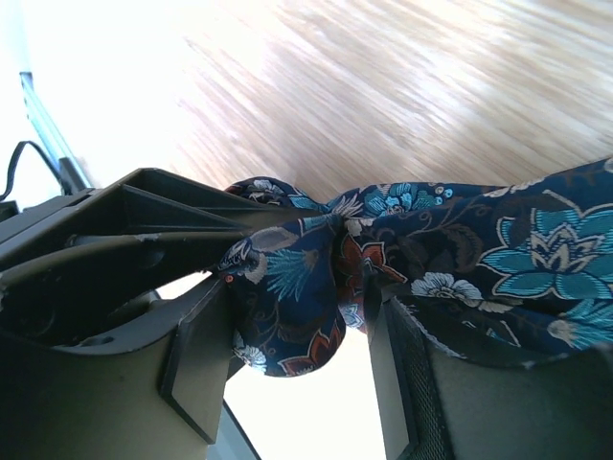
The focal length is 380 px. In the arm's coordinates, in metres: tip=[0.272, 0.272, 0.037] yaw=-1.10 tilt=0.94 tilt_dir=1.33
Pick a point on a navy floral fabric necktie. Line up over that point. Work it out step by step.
Navy floral fabric necktie: pixel (288, 278)
Where the gripper would land: (344, 257)
Gap right in the picture: about 0.019 m (measured in the arm's xy plane; from this camera angle, the point appears left of the landing spot)
Gap up in the picture: about 0.013 m (measured in the arm's xy plane; from this camera angle, the point appears below the landing spot)
Picture right, in the arm's axes = (cos(yaw), sin(yaw)) = (cos(-1.10), sin(-1.10)) = (0.454, -0.891)
Picture up, in the arm's axes = (-sin(yaw), cos(yaw)) = (0.891, 0.454)
Move = gap right * picture right + gap up * picture up = 0.019 * (0.454, -0.891) + 0.013 * (0.891, 0.454) = (0.020, -0.011) m
Target = tip + move = (0.272, 0.272) + (0.020, -0.011) = (0.292, 0.261) m
Length of the move = sqrt(0.020^2 + (-0.011)^2) = 0.023 m
Lined up to begin with (within 0.02 m)? 0.023 >= 0.02, so no
